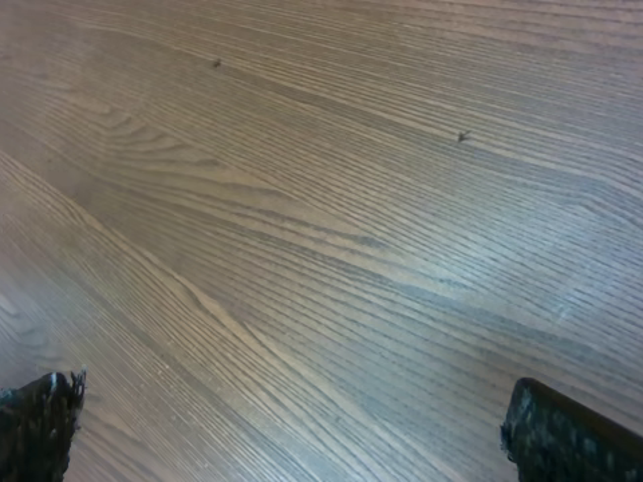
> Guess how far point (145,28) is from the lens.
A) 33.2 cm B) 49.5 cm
B)
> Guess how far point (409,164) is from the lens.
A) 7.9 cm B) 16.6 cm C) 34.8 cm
C)
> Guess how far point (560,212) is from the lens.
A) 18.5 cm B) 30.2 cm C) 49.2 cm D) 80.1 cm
B)
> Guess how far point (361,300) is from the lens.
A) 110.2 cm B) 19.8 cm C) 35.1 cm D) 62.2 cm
C)
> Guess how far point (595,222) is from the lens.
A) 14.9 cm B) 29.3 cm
B)
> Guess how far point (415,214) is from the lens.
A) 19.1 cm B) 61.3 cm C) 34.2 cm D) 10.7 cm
C)
